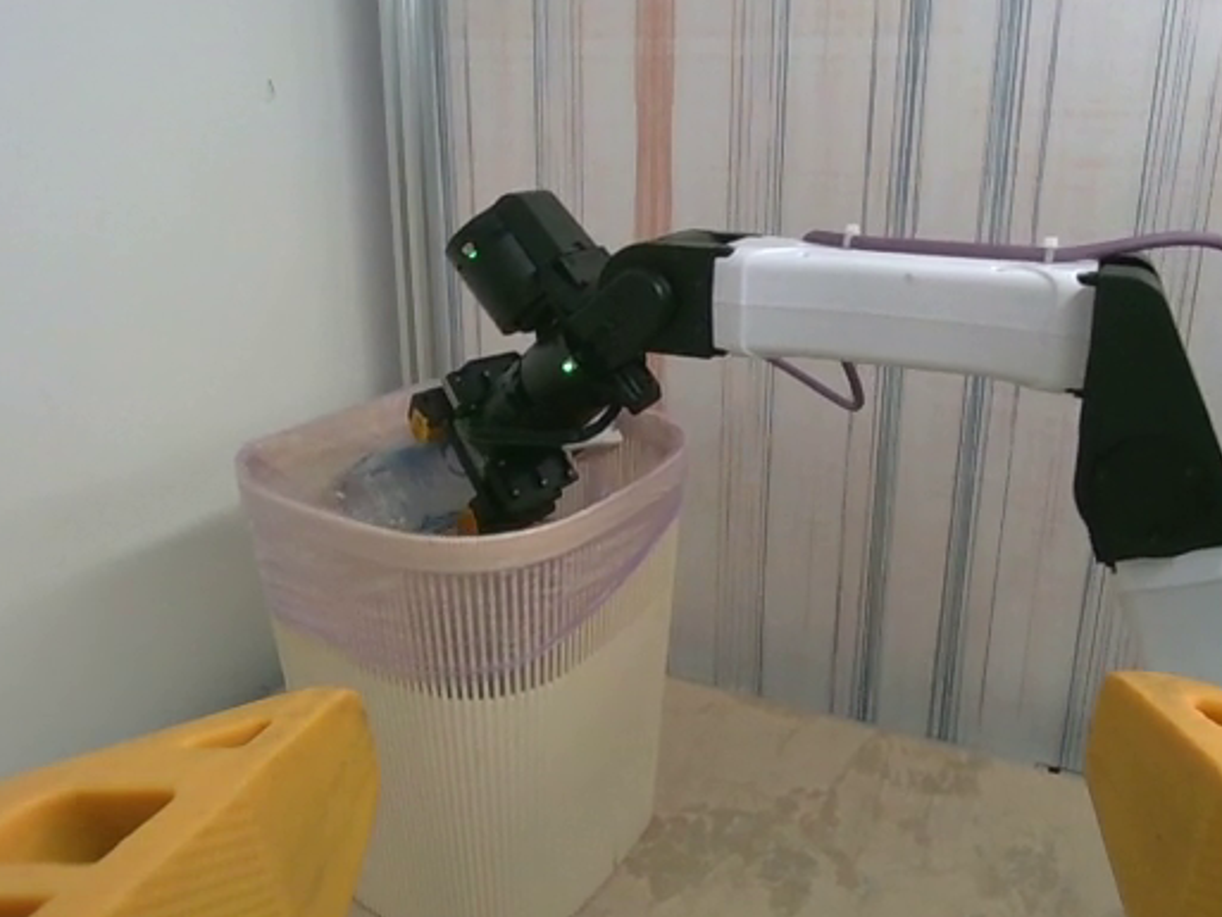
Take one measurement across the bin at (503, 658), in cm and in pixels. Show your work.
Actual size: about 23.6 cm
Opposite edges: (283, 660), (660, 693)
Size in the image = sqrt((660 - 283)^2 + (693 - 660)^2) = 378 px
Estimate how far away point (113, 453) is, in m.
0.730
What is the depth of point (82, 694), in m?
0.730
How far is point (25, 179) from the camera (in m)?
0.639
